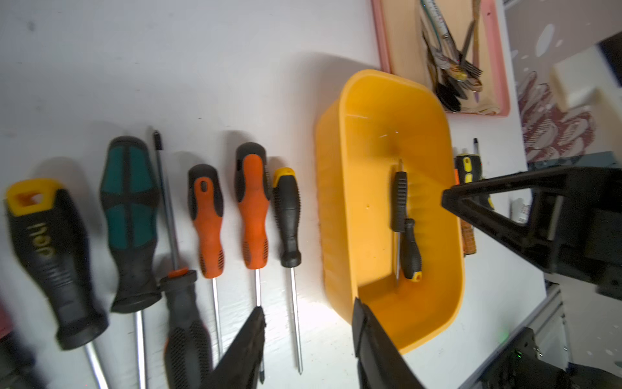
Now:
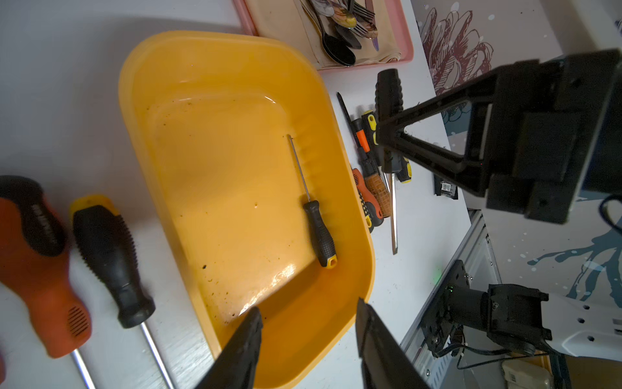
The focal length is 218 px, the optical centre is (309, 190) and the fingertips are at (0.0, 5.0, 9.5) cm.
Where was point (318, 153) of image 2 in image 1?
[426, 179]
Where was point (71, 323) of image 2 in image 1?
[264, 249]
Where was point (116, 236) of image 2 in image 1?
[296, 199]
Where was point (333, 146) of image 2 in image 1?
[442, 176]
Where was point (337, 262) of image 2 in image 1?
[422, 278]
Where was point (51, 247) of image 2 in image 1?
[268, 194]
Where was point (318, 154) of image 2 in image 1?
[426, 180]
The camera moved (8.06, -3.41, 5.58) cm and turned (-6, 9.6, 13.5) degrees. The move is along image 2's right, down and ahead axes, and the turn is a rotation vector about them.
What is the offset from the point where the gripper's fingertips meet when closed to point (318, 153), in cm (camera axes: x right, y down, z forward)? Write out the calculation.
Same point in image 1: (426, 179)
Lens distortion: small
Corrected for the turn = (426, 179) rotated by (6, -9.6, -13.5) degrees = (376, 136)
Shift in x = 376 - 318 = 58 px
Pixels from centre = 376 - 309 = 67 px
Depth = (focal length · move right - pixels from centre · move ahead) / shift = (218 · 8.06 - 67 · 5.58) / 58 = (1757.08 - 373.86) / 58 = 1383.22 / 58 = 23.8 cm
Right of the camera ≈ 1.0 cm
Down from the camera ≈ -3.8 cm
From the fingertips = (right, down, depth) - fingertips = (1.0, -3.8, 23.8) - (0.0, 5.0, 9.5) = (1.0, -8.8, 14.3) cm
If I closed now, would that point be between the fingertips? no
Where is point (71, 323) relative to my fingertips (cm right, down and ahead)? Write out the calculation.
Same point in image 1: (264, 249)
Lens distortion: small
Corrected for the turn = (264, 249) rotated by (6, -9.6, -13.5) degrees = (239, 241)
Shift in x = 239 - 71 = 168 px
Pixels from centre = 239 - 309 = -70 px
Depth = (focal length · move right - pixels from centre · move ahead) / shift = (218 · 8.06 - (-70) · 5.58) / 168 = (1757.08 - (-390.6)) / 168 = 2147.68 / 168 = 12.8 cm
Right of the camera ≈ -14.0 cm
Down from the camera ≈ 7.3 cm
From the fingertips = (right, down, depth) - fingertips = (-14.0, 7.3, 12.8) - (0.0, 5.0, 9.5) = (-14.0, 2.3, 3.3) cm
If I closed now, would that point be between the fingertips? no
